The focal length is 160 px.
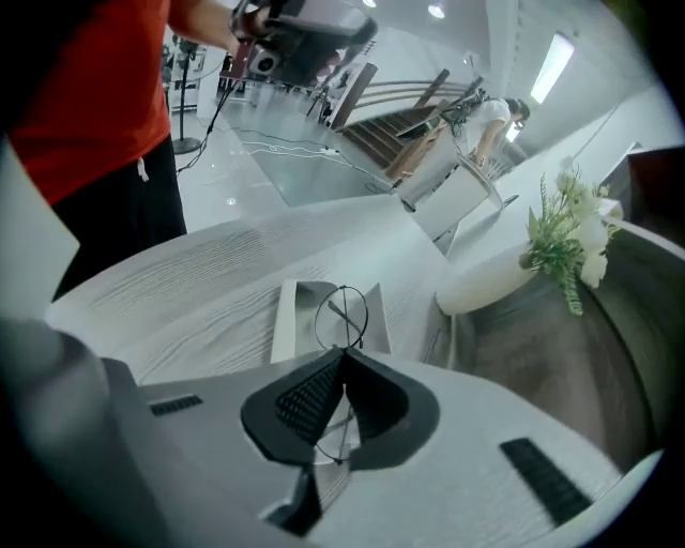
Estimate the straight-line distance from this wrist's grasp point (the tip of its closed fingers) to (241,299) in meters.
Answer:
0.100

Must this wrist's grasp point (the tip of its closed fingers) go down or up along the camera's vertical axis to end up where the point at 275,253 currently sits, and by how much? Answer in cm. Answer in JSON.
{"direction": "up", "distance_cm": 7.2}

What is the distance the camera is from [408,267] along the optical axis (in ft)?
0.966

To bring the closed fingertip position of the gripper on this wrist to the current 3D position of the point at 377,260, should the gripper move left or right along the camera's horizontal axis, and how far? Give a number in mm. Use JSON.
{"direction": "right", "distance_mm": 61}

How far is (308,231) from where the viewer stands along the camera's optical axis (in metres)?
0.222

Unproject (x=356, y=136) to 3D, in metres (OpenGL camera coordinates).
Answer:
(0.217, 2.249, -2.272)

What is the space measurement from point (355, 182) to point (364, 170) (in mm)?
429

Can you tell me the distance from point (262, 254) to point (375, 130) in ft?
11.627

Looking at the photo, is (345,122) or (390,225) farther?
(345,122)

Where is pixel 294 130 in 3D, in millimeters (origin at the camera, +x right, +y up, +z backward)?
(-625, 1768, -1622)

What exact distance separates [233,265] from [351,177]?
1799mm

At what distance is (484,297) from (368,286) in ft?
0.659

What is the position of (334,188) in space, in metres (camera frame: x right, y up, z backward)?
(-0.087, 0.721, -1.358)

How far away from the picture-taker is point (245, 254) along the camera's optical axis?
0.161 metres

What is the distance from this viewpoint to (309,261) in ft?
0.650

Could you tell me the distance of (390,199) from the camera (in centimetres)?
42.3

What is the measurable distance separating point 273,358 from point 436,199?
56.21 inches

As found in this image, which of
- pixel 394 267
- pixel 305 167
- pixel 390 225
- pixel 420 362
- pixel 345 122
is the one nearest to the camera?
pixel 420 362

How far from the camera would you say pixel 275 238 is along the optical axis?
19.0 cm

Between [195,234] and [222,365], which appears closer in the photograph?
[222,365]

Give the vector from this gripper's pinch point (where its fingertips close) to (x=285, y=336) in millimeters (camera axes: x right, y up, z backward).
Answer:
(-44, -5, -22)

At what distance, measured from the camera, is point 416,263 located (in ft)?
1.034

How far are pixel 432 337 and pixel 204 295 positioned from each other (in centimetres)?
30.8

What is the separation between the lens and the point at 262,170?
3.458 ft

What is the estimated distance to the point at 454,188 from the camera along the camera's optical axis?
3.238 ft

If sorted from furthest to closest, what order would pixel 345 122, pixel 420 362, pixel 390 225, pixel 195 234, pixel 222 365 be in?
pixel 345 122 > pixel 390 225 > pixel 420 362 > pixel 195 234 > pixel 222 365
